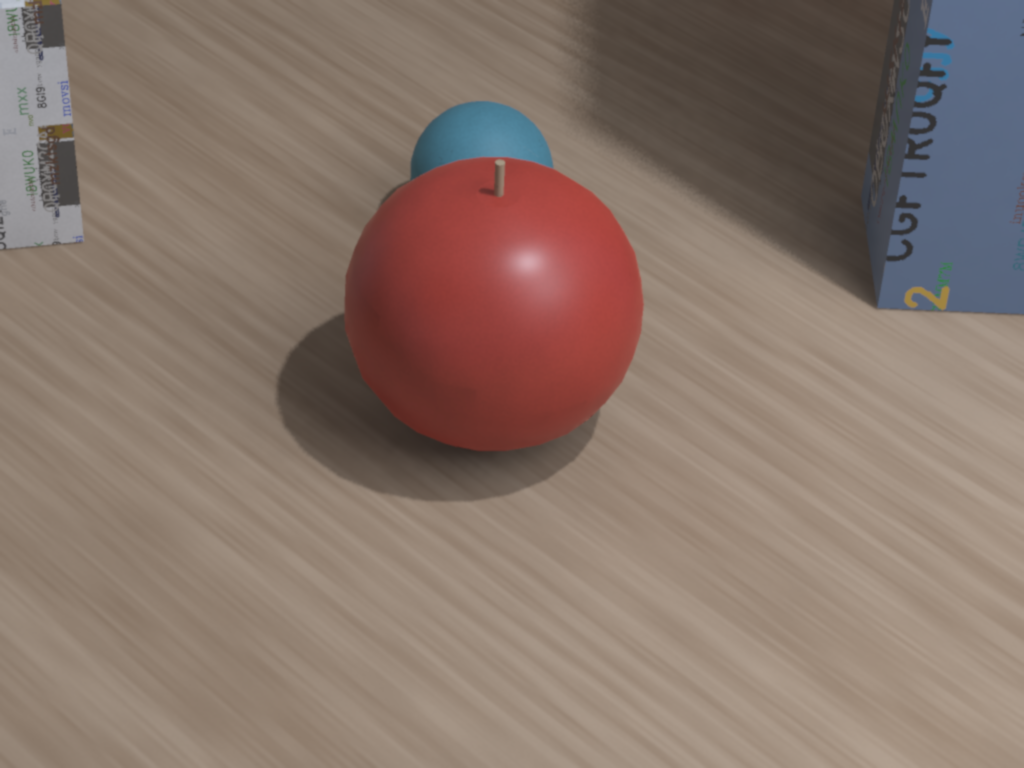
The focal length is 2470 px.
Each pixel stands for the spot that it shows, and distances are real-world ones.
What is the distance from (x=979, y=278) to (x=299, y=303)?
0.198m

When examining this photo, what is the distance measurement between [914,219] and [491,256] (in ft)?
0.473

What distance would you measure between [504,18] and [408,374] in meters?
0.235

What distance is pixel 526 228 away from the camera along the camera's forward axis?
634mm

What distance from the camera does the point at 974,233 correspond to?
2.329ft

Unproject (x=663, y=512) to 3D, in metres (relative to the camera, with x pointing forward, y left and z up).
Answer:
(0.662, -0.041, -0.034)

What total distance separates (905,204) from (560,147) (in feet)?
0.420

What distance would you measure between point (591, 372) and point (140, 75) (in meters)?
0.237

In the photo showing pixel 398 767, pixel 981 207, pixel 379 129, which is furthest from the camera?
pixel 379 129

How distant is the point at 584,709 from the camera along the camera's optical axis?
1.998 ft

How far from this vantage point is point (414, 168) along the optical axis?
72.8cm

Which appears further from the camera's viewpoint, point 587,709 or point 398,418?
point 398,418

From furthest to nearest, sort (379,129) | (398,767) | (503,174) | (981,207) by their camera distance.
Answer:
(379,129)
(981,207)
(503,174)
(398,767)

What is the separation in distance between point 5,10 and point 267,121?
0.413 feet

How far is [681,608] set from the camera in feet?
2.086

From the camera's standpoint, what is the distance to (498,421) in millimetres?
641

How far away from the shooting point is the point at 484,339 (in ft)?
2.058

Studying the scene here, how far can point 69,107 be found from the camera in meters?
0.705

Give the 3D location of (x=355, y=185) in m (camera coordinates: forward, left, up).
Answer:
(0.765, 0.048, 0.061)

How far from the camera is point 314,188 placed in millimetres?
763

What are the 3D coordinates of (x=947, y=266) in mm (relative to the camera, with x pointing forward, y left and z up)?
(718, -127, 34)

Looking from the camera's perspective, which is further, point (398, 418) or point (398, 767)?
point (398, 418)

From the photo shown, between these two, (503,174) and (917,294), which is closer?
(503,174)
